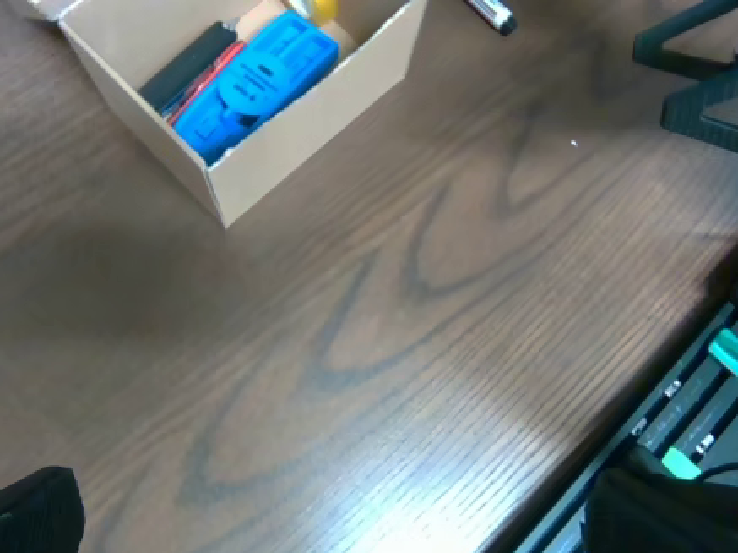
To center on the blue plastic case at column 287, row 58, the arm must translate left.
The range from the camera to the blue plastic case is 41 cm.
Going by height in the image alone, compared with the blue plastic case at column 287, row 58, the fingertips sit lower.
